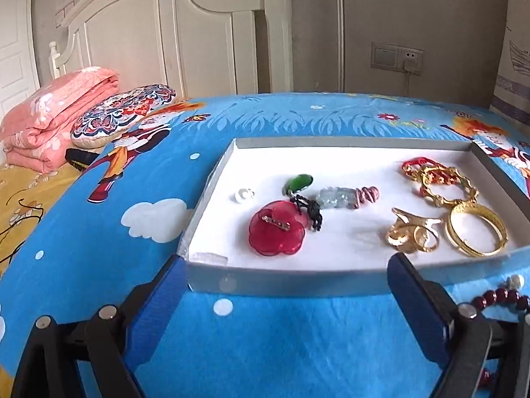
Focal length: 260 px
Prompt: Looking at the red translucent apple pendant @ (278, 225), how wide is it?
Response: I'd estimate 4.1cm.

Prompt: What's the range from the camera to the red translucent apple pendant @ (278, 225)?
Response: It's about 17.9cm away.

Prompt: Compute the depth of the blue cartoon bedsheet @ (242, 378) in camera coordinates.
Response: The blue cartoon bedsheet @ (242, 378) sits about 11.4cm away.

